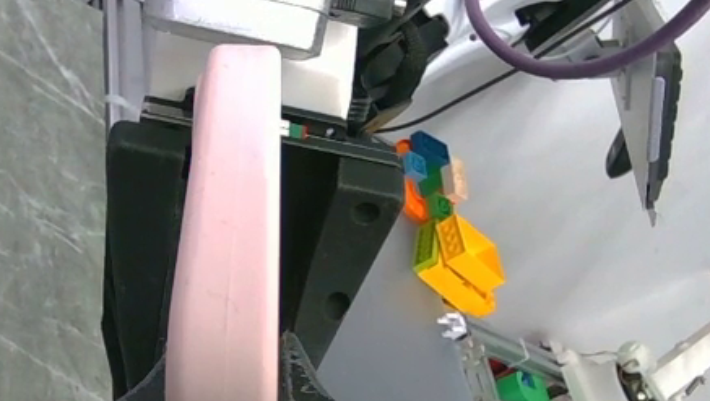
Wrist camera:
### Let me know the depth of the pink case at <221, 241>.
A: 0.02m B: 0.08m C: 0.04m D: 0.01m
B: 0.08m

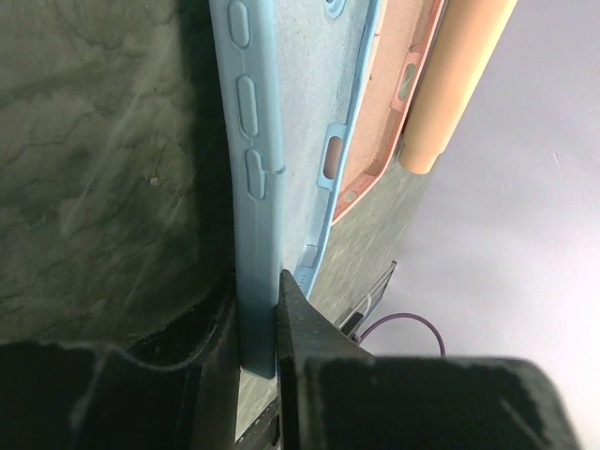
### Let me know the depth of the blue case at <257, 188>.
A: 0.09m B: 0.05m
A: 0.09m

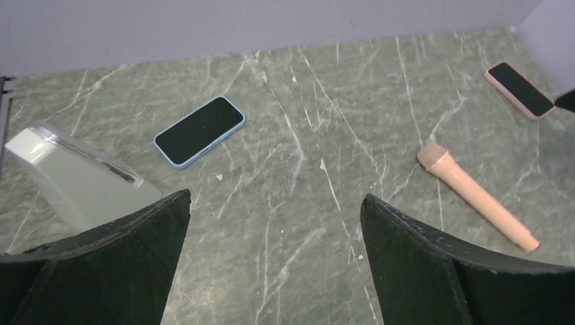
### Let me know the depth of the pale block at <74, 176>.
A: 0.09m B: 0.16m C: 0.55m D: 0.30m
D: 0.30m

